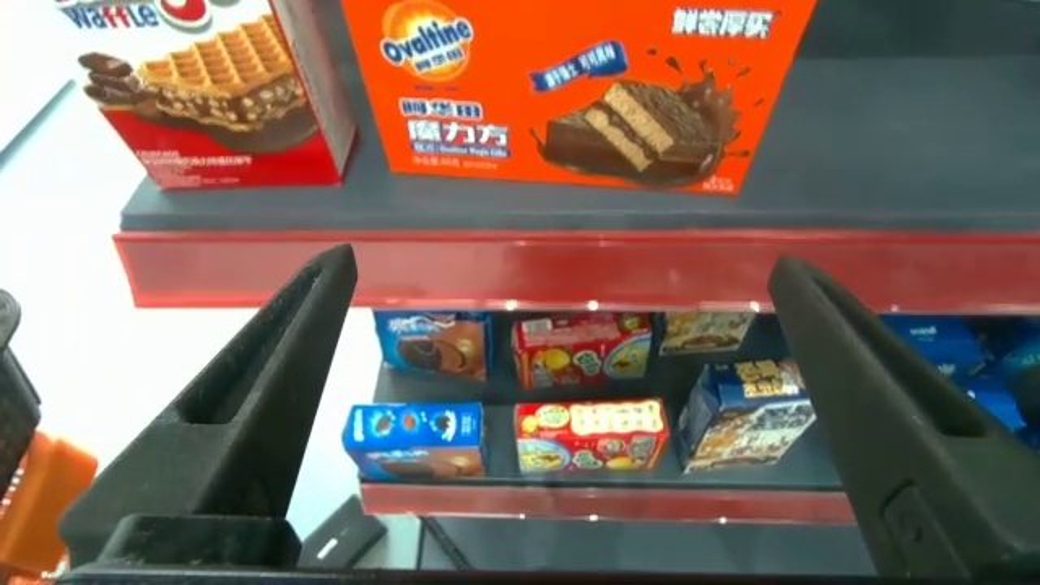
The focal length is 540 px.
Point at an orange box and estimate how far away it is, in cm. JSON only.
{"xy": [590, 91], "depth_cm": 19.2}
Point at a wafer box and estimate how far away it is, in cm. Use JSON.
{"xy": [212, 83], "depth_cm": 19.9}
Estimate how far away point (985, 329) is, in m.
0.534
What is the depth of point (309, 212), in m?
0.233
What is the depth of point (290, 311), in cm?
10.4
